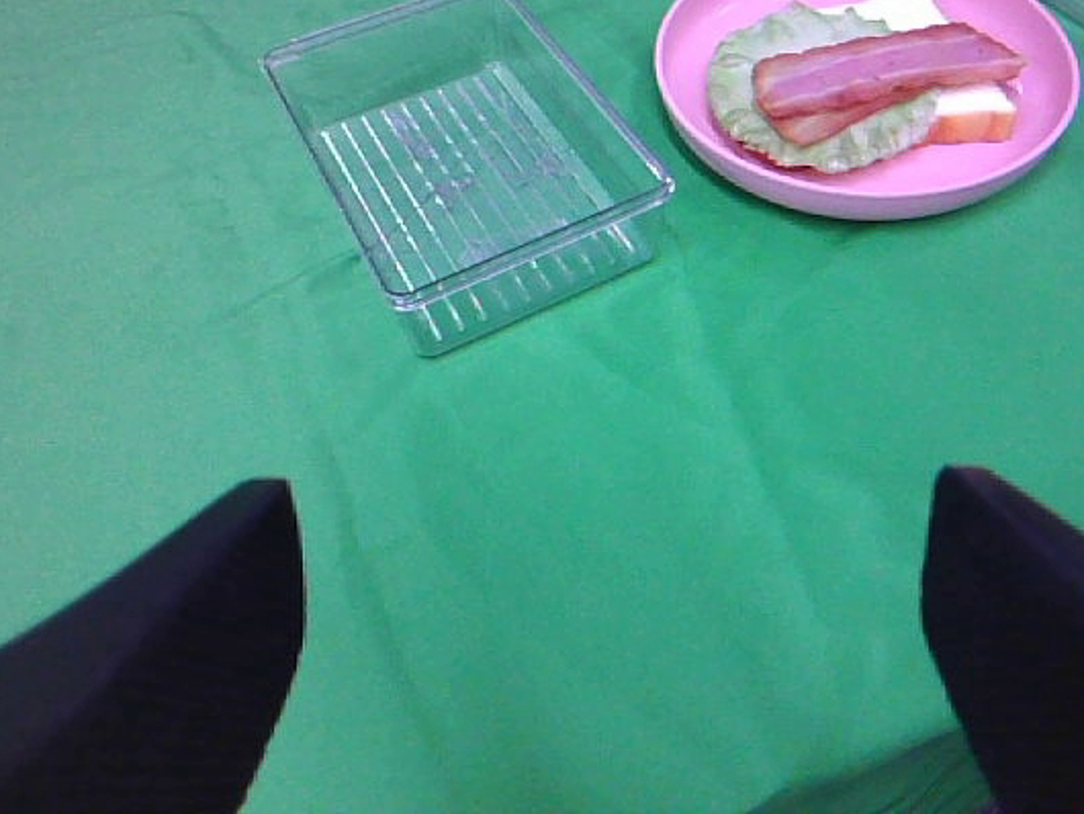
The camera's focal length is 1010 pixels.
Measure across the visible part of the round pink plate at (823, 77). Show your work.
Real span: about 20.6 cm
Opposite edges: (657, 77), (1078, 77)
Apparent span = 1078 - 657 = 421 px
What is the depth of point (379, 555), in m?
0.380
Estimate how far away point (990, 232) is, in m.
0.473
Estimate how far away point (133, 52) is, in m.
0.592
